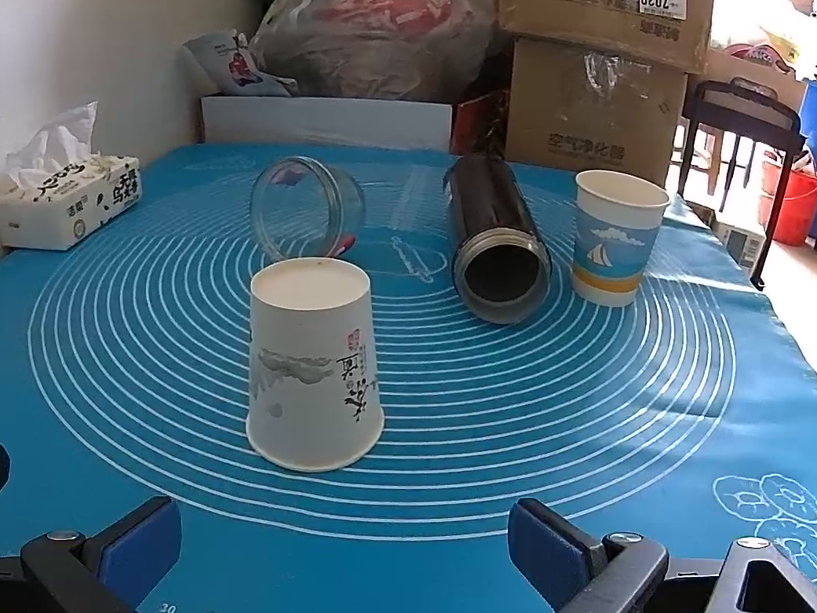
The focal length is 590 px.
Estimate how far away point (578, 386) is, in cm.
31.4
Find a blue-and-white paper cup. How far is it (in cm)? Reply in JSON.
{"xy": [618, 235], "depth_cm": 35.5}
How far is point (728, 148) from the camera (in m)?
1.649
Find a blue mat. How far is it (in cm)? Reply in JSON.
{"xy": [512, 415], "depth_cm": 29.3}
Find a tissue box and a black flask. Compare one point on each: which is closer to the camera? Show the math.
Tissue box: at (65, 201), depth ≈ 43.9 cm
Black flask: at (497, 235), depth ≈ 33.7 cm
Depths: 33.7 < 43.9
Closer to the camera: black flask
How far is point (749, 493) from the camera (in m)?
0.240
